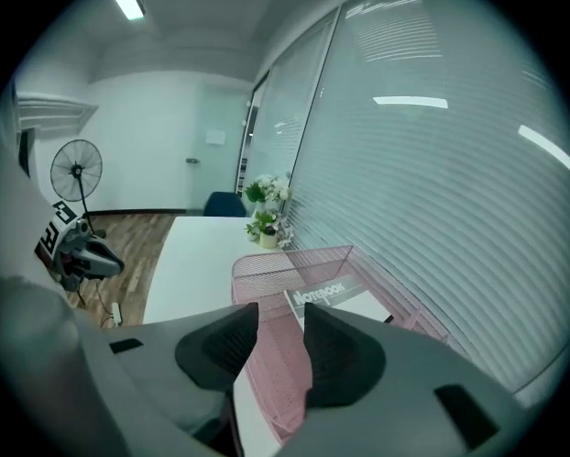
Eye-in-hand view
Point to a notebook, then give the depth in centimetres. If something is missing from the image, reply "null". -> x=335, y=294, 25.4 centimeters
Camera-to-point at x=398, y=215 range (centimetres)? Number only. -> 29.5
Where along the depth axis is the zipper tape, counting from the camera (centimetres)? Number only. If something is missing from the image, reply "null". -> null
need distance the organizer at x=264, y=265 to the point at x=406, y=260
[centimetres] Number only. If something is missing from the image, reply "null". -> 34.0
